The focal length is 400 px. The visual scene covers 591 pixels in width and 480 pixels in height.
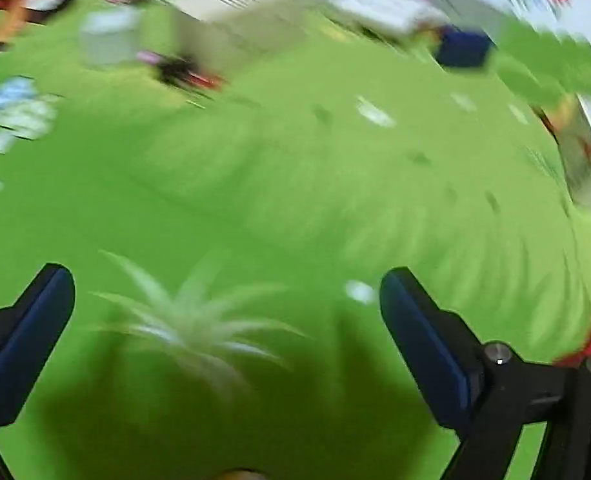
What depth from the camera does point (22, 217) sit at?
190 millimetres

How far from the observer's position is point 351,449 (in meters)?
0.15

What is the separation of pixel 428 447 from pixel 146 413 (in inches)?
4.70

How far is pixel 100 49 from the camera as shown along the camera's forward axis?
249 millimetres

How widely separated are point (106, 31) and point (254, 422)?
27.4cm

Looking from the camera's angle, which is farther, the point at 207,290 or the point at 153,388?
the point at 207,290

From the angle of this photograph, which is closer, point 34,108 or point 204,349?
point 204,349

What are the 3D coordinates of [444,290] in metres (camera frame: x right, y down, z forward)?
(0.074, 0.028, 0.188)

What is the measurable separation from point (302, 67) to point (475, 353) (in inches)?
9.84

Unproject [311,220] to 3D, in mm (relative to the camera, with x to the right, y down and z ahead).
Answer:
(8, -10, 205)

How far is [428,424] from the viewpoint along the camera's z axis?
0.15 meters

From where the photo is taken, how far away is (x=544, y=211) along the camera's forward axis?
0.712 ft

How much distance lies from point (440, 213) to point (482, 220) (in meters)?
0.03

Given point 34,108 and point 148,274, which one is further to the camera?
point 34,108

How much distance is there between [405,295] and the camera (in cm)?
10.8

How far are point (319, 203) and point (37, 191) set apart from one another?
0.544 feet

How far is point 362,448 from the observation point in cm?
14.9

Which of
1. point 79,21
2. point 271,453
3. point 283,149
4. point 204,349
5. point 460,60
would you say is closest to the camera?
point 271,453

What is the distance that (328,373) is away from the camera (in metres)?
0.17

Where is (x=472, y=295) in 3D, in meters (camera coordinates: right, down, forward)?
(0.090, 0.032, 0.187)

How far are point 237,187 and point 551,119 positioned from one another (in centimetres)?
25.9

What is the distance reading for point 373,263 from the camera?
194 mm

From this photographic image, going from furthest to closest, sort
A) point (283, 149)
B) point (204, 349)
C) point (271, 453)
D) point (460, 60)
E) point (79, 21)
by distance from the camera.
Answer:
point (79, 21), point (460, 60), point (283, 149), point (204, 349), point (271, 453)
